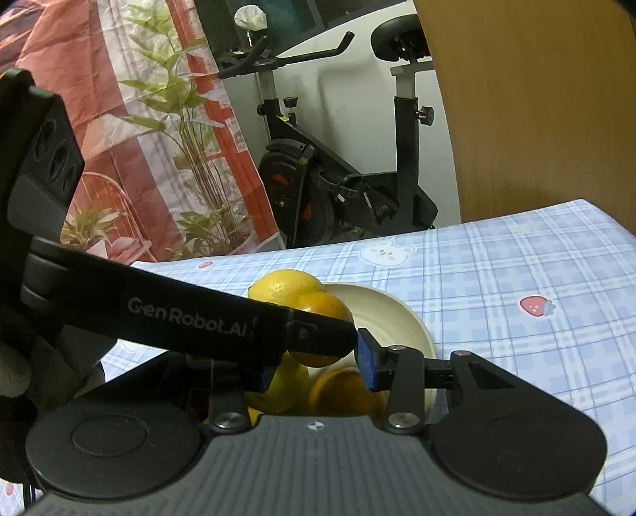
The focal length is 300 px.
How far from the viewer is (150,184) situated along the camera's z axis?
0.852m

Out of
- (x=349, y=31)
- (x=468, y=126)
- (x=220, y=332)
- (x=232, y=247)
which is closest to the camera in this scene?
(x=220, y=332)

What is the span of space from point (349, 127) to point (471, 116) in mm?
904

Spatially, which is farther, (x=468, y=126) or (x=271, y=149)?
(x=271, y=149)

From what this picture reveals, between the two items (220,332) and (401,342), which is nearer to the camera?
(220,332)

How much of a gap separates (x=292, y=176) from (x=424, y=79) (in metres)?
0.606

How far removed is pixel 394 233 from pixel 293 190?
42.9 centimetres

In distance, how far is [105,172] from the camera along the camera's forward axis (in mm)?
733

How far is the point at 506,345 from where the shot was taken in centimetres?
16.3

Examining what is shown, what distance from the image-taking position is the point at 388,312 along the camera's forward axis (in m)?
0.202

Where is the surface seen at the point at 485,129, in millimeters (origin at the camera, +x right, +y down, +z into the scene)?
(225, -178, 319)

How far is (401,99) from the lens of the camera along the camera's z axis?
0.661 metres

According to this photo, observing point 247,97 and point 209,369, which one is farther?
point 247,97

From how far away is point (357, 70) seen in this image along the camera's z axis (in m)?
0.953

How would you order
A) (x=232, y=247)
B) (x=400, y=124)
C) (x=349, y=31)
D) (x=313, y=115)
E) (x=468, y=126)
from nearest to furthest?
(x=468, y=126) → (x=400, y=124) → (x=349, y=31) → (x=232, y=247) → (x=313, y=115)

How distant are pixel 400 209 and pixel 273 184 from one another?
56.4 cm

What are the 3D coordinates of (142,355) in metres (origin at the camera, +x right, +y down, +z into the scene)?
(-0.193, 0.103, 0.282)

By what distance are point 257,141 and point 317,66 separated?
0.456 metres

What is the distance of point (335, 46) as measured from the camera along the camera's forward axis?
3.088 feet

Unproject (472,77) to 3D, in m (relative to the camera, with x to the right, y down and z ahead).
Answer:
(0.201, -0.238, 0.286)

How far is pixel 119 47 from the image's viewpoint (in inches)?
24.73

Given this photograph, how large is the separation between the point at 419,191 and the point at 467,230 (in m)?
0.593

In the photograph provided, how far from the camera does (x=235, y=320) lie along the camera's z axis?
8.0cm
